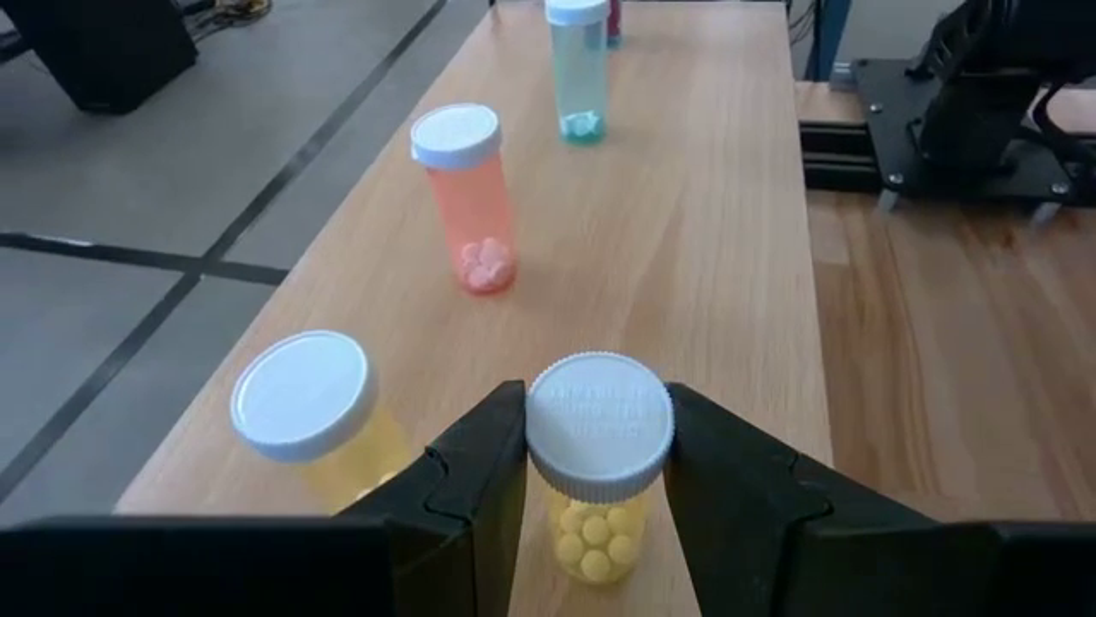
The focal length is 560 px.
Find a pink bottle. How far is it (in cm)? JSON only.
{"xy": [458, 131], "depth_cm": 16.4}
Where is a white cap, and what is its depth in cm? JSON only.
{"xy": [600, 405], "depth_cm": 9.3}
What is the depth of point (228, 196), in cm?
198.0
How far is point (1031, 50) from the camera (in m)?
0.347
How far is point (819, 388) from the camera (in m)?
0.162
